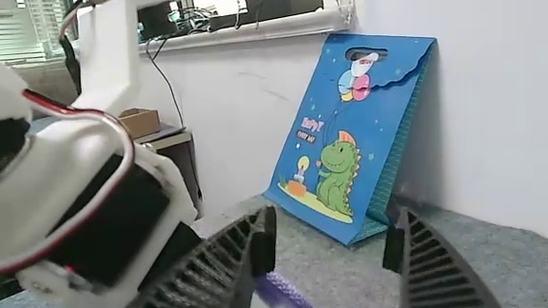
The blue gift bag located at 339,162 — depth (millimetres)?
~539 millimetres

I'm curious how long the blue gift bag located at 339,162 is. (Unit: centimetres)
~25.9 centimetres

